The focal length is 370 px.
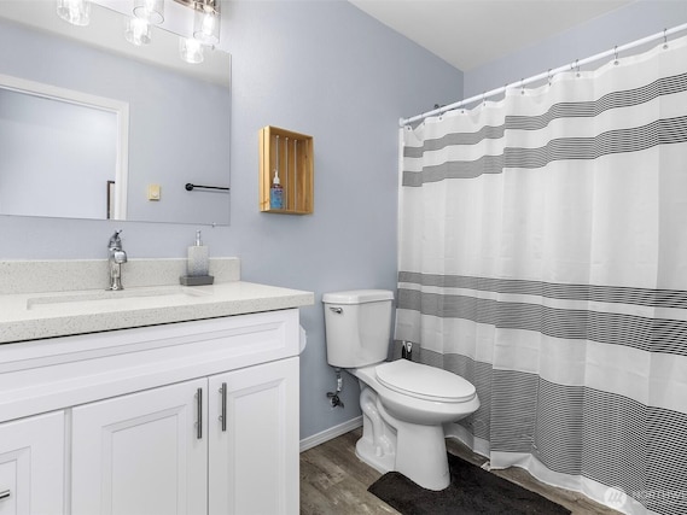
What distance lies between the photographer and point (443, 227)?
2136 millimetres

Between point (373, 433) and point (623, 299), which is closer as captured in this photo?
point (623, 299)

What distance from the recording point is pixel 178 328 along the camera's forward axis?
0.93 metres

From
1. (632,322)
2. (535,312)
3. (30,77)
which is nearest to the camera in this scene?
(30,77)

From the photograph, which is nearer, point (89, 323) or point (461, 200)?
point (89, 323)

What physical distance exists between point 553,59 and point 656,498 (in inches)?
93.2

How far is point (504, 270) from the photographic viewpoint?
1872 mm

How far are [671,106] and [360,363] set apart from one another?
167 cm

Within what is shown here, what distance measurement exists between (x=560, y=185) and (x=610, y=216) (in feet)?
0.76

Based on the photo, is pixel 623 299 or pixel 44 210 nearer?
pixel 44 210

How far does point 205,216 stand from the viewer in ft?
5.00

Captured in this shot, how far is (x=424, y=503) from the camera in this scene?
153 centimetres

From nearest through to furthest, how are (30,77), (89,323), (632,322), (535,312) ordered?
1. (89,323)
2. (30,77)
3. (632,322)
4. (535,312)

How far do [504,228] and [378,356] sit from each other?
0.93 m

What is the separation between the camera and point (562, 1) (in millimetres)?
2062

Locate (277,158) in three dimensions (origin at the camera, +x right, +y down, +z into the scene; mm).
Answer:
(-316, -467, 1726)

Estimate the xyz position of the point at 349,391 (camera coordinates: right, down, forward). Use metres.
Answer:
(0.03, 0.77, 2.12)

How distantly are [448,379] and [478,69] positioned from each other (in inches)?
89.2

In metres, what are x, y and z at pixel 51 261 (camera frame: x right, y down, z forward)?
(-0.95, 0.01, 1.16)

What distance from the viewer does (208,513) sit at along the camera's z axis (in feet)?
3.27

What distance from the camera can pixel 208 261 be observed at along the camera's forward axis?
57.6 inches

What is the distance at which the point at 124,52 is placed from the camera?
1.33 metres

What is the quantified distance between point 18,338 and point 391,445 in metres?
1.61
